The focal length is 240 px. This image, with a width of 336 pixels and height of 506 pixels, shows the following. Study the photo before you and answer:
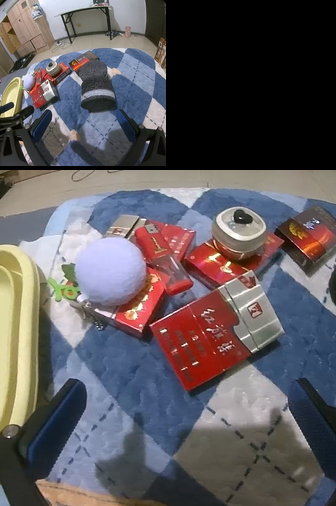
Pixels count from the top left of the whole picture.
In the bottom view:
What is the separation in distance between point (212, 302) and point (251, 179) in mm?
1398

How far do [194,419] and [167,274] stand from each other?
0.114m

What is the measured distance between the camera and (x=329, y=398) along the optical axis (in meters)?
0.158

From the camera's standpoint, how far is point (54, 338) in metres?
0.201

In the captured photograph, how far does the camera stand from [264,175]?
44.34 inches

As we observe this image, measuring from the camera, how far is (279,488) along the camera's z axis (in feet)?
0.458

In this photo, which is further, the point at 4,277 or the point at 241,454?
the point at 4,277

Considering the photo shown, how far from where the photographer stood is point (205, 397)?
174 mm

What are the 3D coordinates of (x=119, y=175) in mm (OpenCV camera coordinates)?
(-326, -1000, 1187)

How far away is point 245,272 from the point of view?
0.184m

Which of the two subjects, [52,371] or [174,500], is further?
[52,371]

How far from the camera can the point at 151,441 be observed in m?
0.165

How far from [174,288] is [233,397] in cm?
9.5

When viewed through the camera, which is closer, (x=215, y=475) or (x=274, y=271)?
(x=215, y=475)

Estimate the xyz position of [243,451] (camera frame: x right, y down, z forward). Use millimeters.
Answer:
(54, 87, 155)

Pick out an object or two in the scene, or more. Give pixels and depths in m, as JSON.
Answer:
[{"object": "blue checked blanket", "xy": [228, 445], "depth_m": 0.159}, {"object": "dark box", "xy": [311, 237], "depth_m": 0.188}, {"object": "round cream jar", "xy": [240, 234], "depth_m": 0.163}, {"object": "pale lilac ball", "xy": [110, 272], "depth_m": 0.162}]

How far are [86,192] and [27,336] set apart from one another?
4.395 ft

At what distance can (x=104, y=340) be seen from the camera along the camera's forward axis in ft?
0.647
